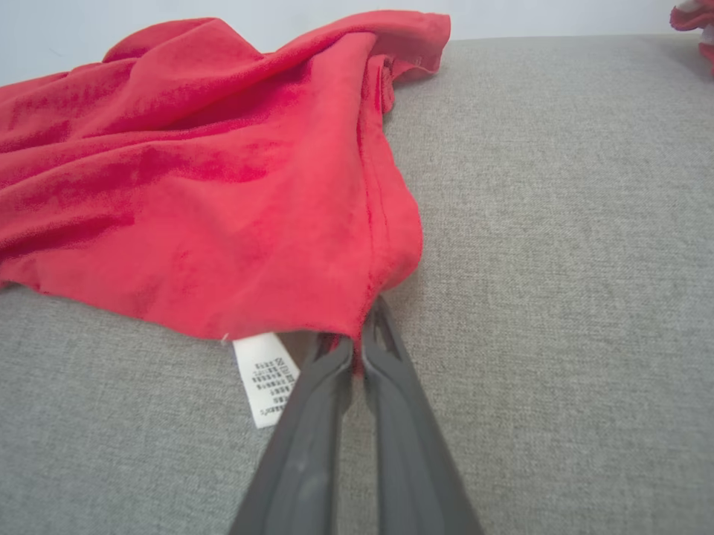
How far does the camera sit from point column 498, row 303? I'd estimate 13.3 cm.
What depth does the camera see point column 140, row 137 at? 20.8 cm, roughly.
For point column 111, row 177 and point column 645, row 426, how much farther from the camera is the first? My estimate is 8.9 cm.
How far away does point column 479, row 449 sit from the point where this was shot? 10.3 cm, roughly.
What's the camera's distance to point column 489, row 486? Around 9.6 cm.
